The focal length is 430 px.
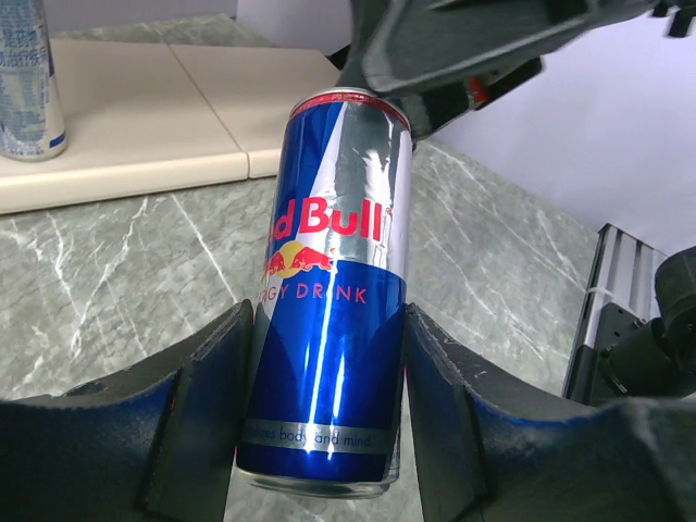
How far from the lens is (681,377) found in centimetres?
33.0

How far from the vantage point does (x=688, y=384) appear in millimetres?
328

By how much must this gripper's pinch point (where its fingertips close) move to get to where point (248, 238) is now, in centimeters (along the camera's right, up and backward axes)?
(-8.3, 4.0, -23.5)

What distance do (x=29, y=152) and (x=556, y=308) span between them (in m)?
0.50

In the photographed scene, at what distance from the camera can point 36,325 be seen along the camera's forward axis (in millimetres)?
277

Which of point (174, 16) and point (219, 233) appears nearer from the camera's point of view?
point (219, 233)

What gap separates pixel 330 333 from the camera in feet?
0.40

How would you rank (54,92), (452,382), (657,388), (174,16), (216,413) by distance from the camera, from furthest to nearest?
(174,16)
(657,388)
(54,92)
(216,413)
(452,382)

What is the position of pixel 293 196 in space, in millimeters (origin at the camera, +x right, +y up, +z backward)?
(-18, 22, -142)

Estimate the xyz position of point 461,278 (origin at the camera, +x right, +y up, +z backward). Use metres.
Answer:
(0.117, -0.015, -0.432)

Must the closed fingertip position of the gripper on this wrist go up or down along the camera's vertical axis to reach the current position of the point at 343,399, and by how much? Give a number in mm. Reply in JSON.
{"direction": "down", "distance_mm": 20}

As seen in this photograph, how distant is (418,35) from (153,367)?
12.3 cm

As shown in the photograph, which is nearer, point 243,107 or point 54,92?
point 54,92

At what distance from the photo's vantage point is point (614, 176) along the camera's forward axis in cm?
57.4

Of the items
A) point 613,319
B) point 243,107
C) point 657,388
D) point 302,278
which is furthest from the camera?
point 243,107

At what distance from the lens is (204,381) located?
0.09 metres

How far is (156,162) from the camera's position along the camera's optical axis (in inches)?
14.84

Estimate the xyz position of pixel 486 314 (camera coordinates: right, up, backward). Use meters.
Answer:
(0.134, -0.049, -0.408)

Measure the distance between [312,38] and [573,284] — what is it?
0.53m

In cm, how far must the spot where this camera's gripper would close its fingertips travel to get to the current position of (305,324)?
2.7

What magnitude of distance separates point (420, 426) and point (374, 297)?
1.54 inches

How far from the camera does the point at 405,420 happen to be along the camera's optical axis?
30.5cm

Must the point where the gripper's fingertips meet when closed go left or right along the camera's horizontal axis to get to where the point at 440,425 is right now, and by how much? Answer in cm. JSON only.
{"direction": "right", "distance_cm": 2.5}

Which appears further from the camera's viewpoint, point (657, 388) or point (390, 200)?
point (657, 388)

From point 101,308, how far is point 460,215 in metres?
0.39

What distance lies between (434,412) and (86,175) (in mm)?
357

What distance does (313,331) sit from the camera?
0.401 feet
